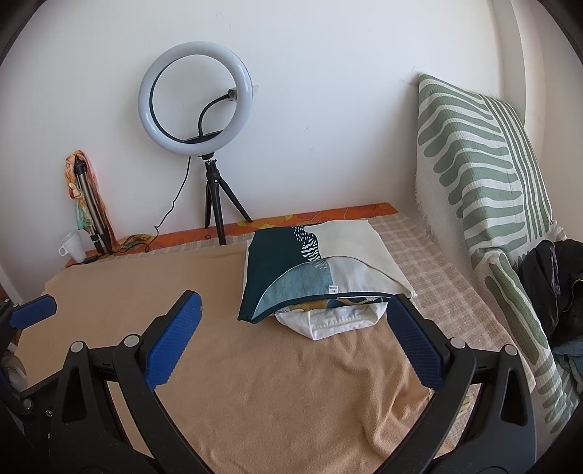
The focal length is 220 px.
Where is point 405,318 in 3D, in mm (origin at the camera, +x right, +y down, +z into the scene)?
(49, 38, 84)

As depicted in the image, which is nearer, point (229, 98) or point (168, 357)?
point (168, 357)

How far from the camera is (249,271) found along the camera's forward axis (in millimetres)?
356

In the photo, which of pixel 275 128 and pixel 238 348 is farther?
pixel 275 128

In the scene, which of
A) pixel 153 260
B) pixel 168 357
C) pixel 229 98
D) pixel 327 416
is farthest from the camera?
pixel 153 260

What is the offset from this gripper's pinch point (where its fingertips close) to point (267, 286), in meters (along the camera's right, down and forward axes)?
(-0.039, 0.048, 0.207)

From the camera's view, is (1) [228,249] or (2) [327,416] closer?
(2) [327,416]

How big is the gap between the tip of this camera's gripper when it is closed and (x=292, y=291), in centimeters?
21.6

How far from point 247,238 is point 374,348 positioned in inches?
15.44

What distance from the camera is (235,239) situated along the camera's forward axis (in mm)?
555

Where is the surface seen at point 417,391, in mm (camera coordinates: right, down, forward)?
(174, 224, 218)

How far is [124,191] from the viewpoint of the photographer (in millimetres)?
500

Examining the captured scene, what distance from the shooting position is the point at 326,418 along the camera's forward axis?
0.21 metres

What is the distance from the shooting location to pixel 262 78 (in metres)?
0.43

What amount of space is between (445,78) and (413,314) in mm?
774

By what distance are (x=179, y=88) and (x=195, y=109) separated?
70mm

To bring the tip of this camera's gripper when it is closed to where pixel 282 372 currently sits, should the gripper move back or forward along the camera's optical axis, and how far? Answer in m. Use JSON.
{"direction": "forward", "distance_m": 0.150}

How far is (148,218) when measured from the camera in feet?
1.86

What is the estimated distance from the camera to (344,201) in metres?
0.66

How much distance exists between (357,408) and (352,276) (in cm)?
21.7

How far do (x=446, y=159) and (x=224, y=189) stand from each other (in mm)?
577

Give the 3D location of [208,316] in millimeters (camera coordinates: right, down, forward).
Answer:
(-151, 154, 364)

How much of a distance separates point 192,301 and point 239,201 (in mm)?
507

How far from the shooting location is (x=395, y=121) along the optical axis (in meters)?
0.54

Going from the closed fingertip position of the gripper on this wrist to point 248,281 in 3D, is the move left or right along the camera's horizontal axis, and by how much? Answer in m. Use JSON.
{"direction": "left", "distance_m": 0.070}

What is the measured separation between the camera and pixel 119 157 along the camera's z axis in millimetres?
445

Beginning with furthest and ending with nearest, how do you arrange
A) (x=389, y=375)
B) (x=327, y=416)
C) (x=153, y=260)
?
(x=153, y=260) → (x=389, y=375) → (x=327, y=416)
